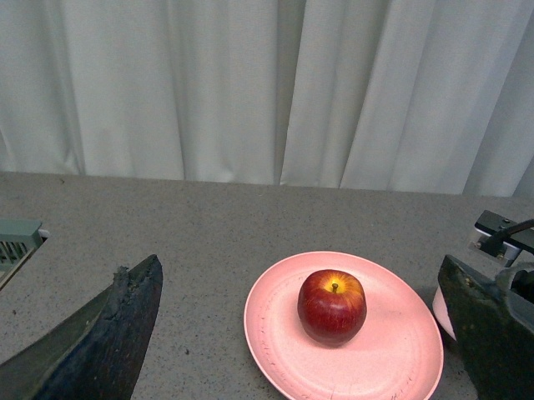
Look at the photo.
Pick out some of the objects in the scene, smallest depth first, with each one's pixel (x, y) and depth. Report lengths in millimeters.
- red apple: [331, 306]; 348 mm
- pink plate: [397, 353]; 381 mm
- gray-green plastic basket: [19, 238]; 532 mm
- white curtain: [436, 96]; 596 mm

